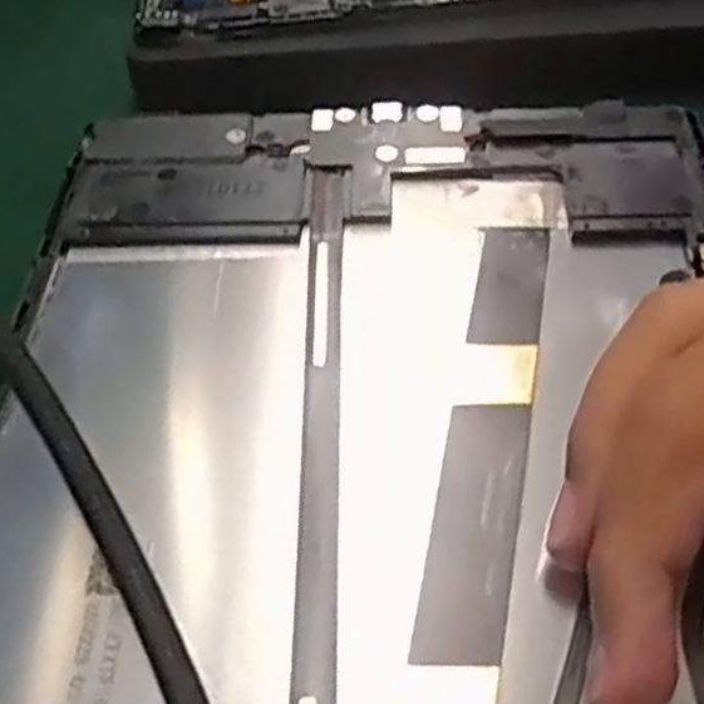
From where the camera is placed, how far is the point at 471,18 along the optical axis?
0.264 meters

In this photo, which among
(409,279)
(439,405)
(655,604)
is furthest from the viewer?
(409,279)

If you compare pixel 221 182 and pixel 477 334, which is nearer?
pixel 477 334

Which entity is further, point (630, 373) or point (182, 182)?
point (182, 182)

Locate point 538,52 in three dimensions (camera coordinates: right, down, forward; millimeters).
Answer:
(53, -85, 262)

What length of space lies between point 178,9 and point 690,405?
0.193 m

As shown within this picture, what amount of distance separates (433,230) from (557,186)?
3.0cm

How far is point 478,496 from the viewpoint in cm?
16.3

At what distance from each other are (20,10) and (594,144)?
24.0 centimetres

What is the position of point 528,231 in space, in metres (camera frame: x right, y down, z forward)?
(0.038, -0.026, 0.204)

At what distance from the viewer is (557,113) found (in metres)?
0.225

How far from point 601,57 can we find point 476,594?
6.77 inches

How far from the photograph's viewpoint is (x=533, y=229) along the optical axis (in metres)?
0.205

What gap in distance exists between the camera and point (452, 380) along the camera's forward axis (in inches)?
7.07

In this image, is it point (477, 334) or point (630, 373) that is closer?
point (630, 373)

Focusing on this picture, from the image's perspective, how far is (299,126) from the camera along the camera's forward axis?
228mm

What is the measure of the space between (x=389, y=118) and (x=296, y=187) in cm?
3.3

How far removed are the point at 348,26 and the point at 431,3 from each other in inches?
1.01

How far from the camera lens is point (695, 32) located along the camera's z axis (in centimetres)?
25.9

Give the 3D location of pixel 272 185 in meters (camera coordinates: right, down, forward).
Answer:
(-0.018, -0.038, 0.213)

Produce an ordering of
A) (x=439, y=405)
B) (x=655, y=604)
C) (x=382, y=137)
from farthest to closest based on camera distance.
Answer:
(x=382, y=137)
(x=439, y=405)
(x=655, y=604)

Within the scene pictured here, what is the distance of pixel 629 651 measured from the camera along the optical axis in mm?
135

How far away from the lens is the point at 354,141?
22.2 centimetres
